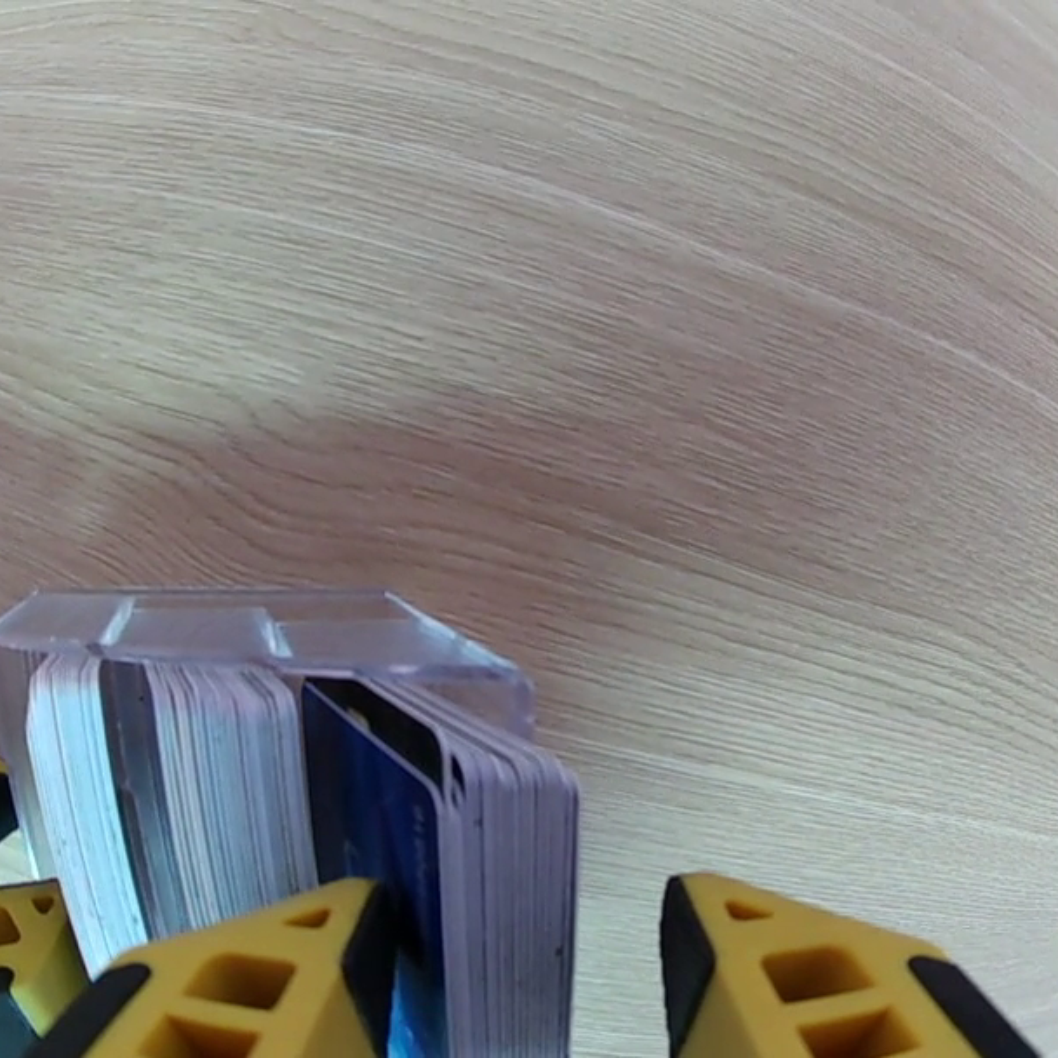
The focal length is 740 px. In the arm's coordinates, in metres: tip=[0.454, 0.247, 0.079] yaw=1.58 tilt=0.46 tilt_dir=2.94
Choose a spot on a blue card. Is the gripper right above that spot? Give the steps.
Blue card: at (373, 754)
Spot straight below the gripper: (536, 911)
Gap right in the picture ≈ -0.021 m
Gap up in the picture ≈ 0.022 m
Picture right, in the arm's axes = (cos(yaw), sin(yaw)) = (cos(1.58), sin(1.58)) = (-0.009, 1.000)
Picture up, in the arm's axes = (-sin(yaw), cos(yaw)) = (-1.000, -0.009)
Move = gap right × picture right + gap up × picture up = -0.021 × (-0.009, 1.000) + 0.022 × (-1.000, -0.009) = (-0.022, -0.021) m
Target = tip + move = (0.454, 0.247) + (-0.022, -0.021) = (0.432, 0.226) m
Length of the move = √((-0.022)² + (-0.021)²) = 0.030 m
Lined up (within 0.02 m)? 0.030 ≥ 0.02, so no
